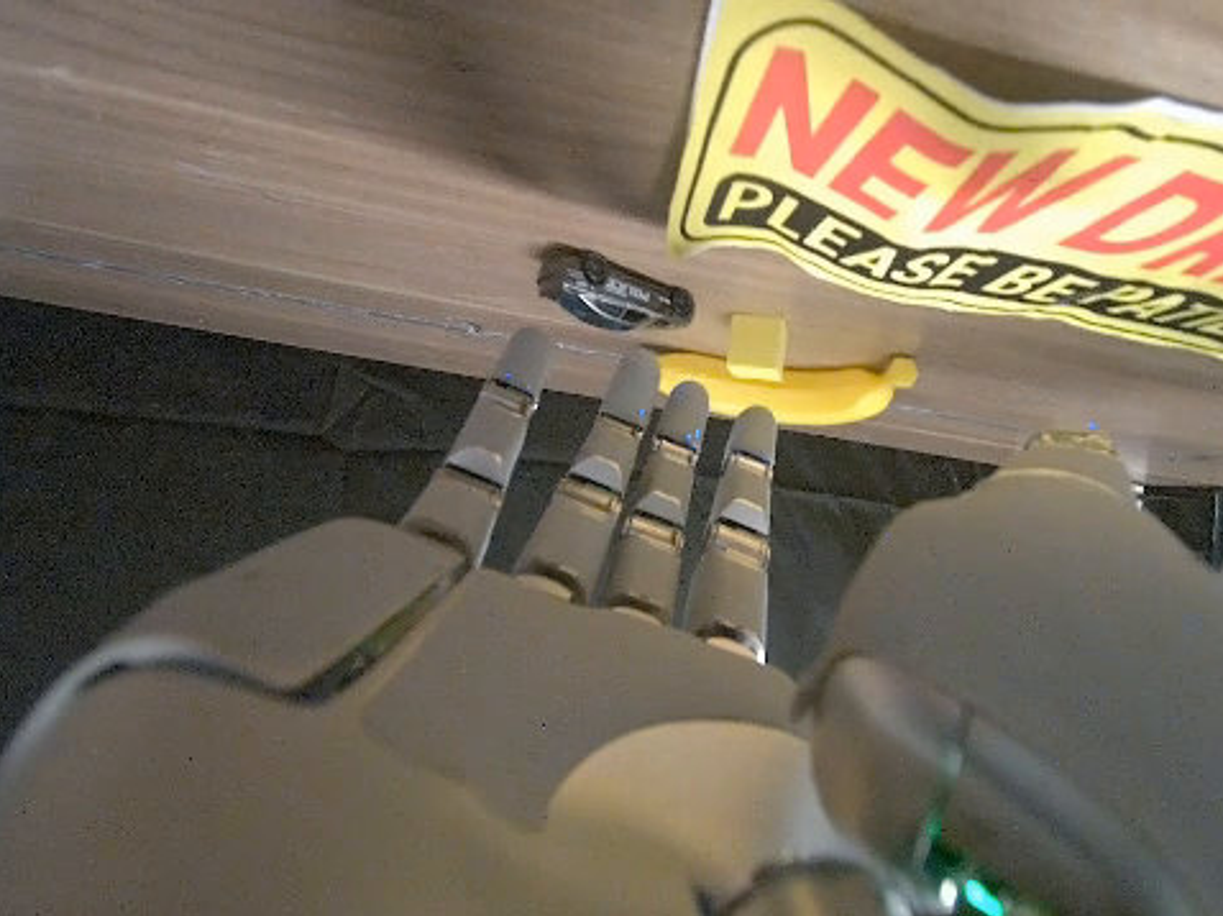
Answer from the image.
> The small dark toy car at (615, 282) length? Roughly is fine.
7 centimetres
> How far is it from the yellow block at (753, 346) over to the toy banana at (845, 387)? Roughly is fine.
10 centimetres
